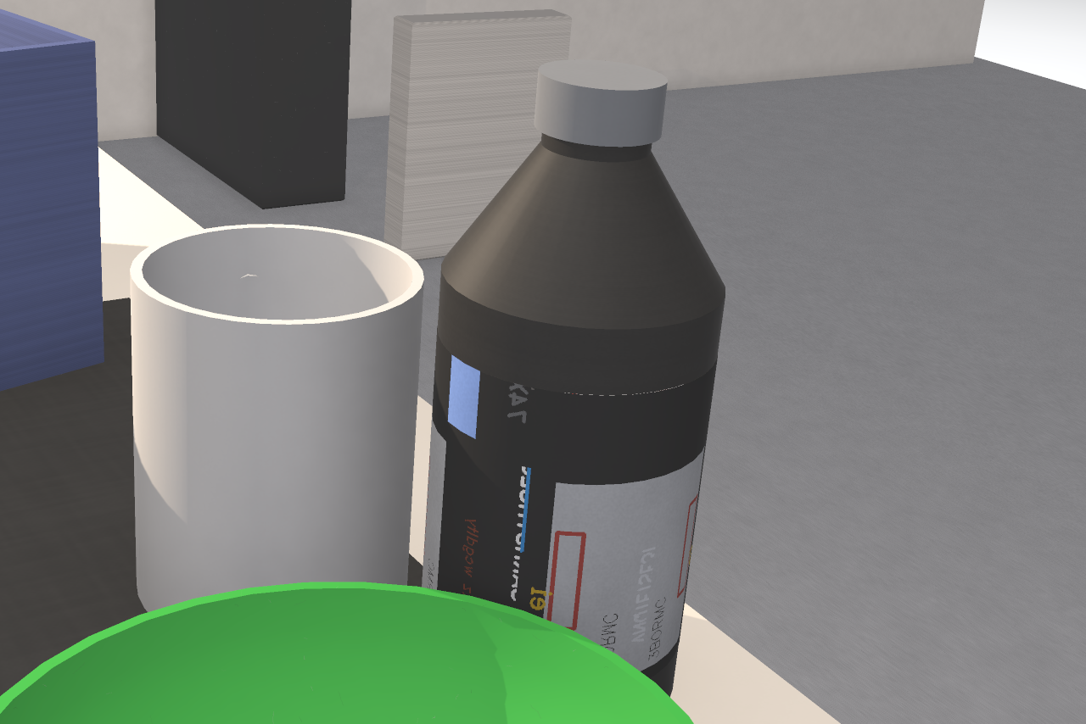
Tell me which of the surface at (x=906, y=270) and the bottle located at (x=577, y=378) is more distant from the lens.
The surface at (x=906, y=270).
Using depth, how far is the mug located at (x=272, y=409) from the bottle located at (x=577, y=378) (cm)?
8.5 cm.
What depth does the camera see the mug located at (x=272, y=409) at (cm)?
40.0 cm.
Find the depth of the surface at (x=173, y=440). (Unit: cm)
41.0 cm.
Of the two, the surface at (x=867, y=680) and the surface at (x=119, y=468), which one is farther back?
The surface at (x=867, y=680).
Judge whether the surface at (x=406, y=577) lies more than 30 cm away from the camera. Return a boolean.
True
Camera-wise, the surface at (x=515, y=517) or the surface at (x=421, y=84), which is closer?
The surface at (x=515, y=517).
